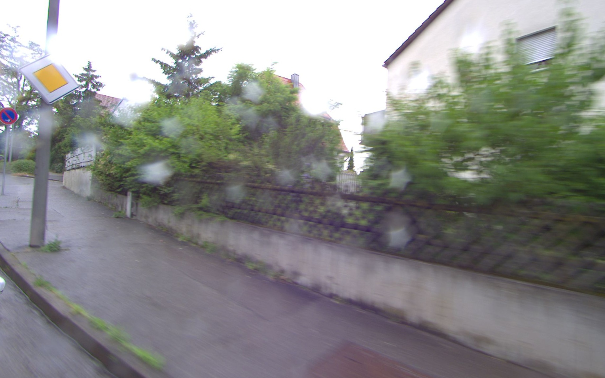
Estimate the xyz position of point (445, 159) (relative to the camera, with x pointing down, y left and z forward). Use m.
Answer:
(-0.38, -1.94, 4.36)

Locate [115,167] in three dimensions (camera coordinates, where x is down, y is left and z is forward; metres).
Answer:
(-0.59, 5.37, 9.44)

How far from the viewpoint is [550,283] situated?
3.26 metres

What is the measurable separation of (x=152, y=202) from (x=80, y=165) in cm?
916

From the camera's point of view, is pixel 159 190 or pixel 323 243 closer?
pixel 323 243

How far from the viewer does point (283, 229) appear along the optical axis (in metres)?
5.07

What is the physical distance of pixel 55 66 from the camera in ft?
17.7

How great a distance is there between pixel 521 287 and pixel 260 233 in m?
3.65

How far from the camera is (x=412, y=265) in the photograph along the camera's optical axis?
3658 mm

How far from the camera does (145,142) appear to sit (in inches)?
336

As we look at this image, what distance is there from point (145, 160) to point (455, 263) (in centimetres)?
761

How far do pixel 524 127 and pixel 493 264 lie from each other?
1327 millimetres

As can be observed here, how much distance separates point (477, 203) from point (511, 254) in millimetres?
563

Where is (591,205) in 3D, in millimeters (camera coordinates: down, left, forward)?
(167, -2998, 3298)

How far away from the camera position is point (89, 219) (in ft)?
28.1

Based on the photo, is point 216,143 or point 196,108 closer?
point 216,143

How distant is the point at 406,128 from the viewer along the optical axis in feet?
15.3

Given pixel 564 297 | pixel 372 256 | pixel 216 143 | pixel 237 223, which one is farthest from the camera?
pixel 216 143

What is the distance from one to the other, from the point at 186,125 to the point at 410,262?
273 inches

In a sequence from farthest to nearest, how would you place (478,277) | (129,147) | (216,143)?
1. (129,147)
2. (216,143)
3. (478,277)

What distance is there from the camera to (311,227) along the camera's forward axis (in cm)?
548

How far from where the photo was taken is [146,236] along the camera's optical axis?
7.34m

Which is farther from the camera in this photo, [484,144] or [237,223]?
[237,223]
